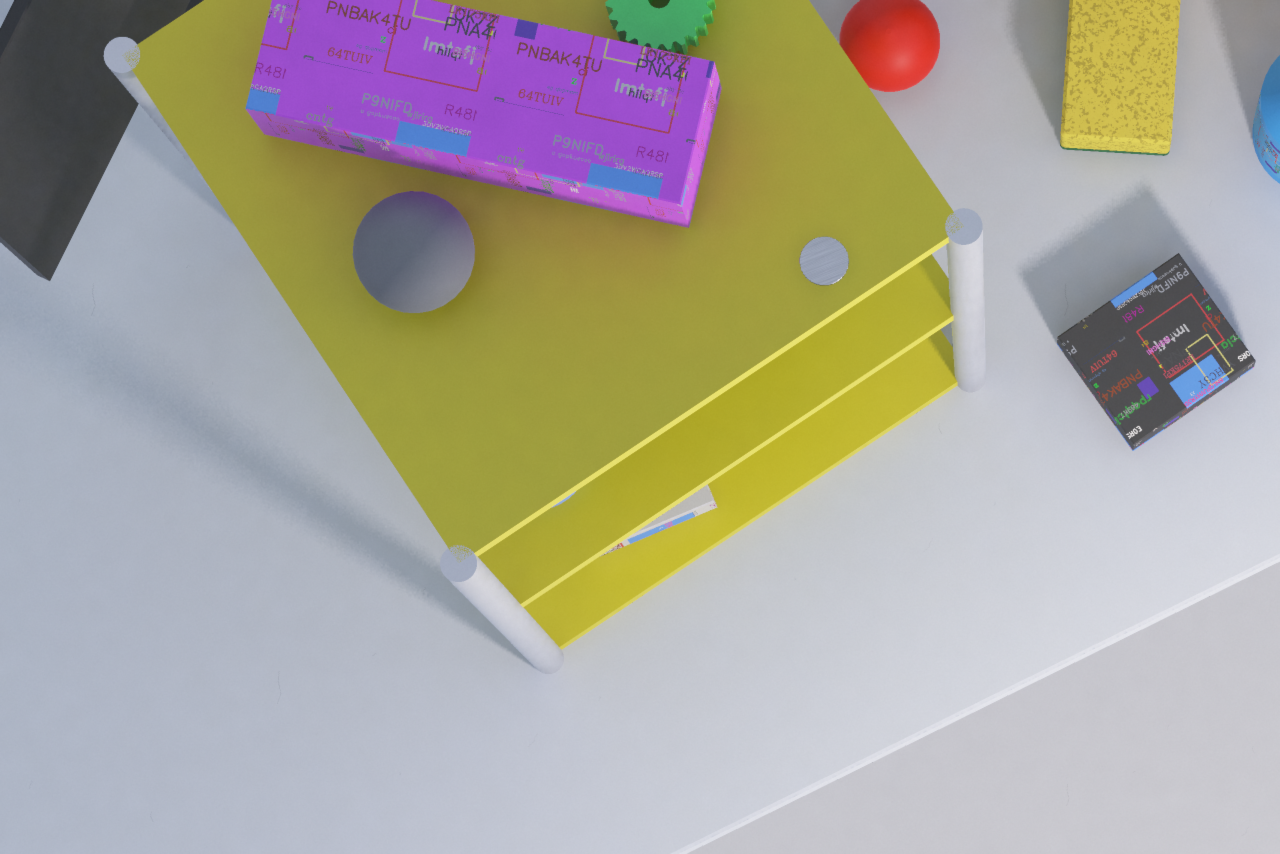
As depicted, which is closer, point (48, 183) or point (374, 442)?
point (48, 183)

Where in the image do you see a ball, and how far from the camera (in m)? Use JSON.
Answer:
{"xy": [891, 42], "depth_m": 3.098}

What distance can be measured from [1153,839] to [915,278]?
1.188m

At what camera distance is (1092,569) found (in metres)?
3.110

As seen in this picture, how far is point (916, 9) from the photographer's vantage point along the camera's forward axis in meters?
3.108

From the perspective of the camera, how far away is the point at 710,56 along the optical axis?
2631 millimetres

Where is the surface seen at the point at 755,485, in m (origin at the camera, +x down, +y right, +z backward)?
(0.033, 0.064, -3.112)

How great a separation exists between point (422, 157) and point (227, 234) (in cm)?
58.6

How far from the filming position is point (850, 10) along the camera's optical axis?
10.244 ft

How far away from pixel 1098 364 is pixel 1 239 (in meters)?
0.621

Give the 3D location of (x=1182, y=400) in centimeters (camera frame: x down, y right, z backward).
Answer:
(-1.5, 30.0, -308.9)

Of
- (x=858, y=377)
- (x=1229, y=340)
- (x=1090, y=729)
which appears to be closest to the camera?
(x=858, y=377)

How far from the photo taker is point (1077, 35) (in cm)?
310.9

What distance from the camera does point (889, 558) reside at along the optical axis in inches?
122.76

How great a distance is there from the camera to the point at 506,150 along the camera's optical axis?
8.407 ft

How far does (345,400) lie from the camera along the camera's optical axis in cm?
314.9

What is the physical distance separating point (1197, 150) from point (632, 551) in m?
0.390

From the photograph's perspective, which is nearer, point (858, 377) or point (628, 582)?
point (858, 377)
